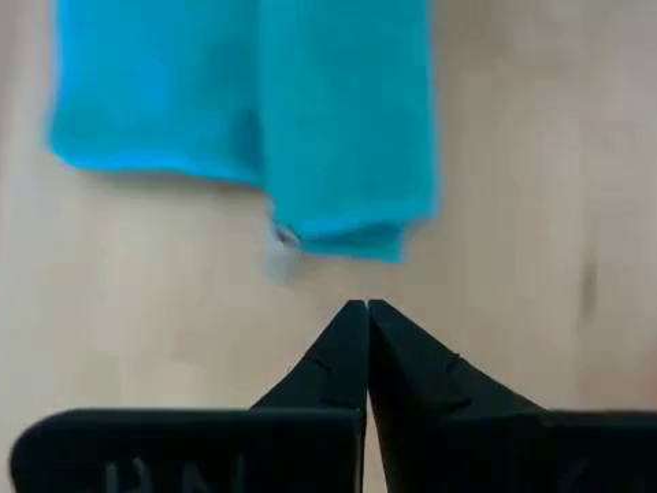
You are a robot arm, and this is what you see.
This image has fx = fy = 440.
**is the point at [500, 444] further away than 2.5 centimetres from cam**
Yes

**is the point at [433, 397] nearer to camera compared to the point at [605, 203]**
Yes

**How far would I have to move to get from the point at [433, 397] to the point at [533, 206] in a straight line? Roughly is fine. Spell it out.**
Thirteen centimetres

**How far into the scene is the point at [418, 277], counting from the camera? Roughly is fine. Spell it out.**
Seventeen centimetres

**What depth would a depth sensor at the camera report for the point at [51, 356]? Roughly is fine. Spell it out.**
Seventeen centimetres

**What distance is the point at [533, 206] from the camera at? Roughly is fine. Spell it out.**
Seventeen centimetres

